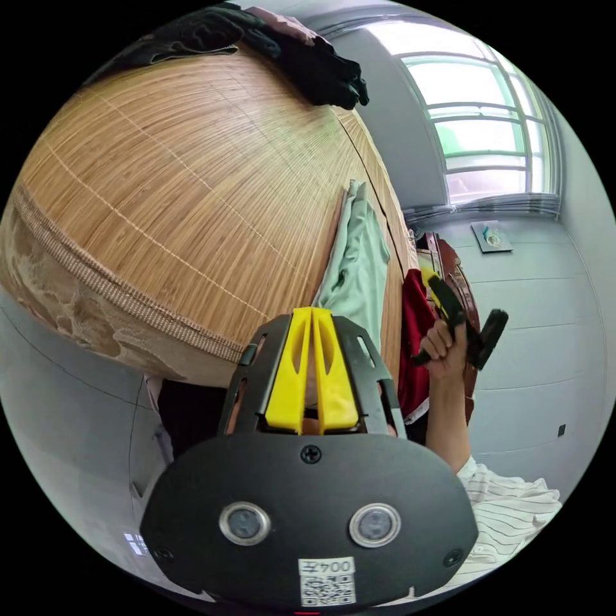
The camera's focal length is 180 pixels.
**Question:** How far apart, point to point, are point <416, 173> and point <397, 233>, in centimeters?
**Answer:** 170.9 cm.

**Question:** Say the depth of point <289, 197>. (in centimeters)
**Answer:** 23.8 cm.

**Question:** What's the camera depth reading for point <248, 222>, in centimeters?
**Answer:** 18.0 cm.

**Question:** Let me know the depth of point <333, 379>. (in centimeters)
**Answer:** 7.7 cm.

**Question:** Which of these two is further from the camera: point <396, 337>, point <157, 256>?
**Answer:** Point <396, 337>.

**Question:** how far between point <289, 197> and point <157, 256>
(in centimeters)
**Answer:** 20.4 cm.

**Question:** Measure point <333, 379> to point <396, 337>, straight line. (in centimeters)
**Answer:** 86.7 cm.

